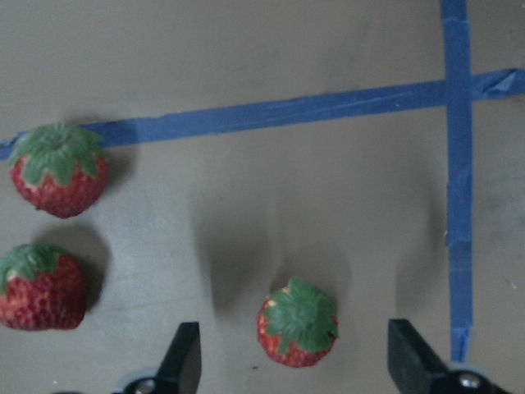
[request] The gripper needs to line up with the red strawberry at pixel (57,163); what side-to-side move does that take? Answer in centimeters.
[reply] Left by 8.0 centimeters.
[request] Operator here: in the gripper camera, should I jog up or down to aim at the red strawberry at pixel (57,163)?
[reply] Up.
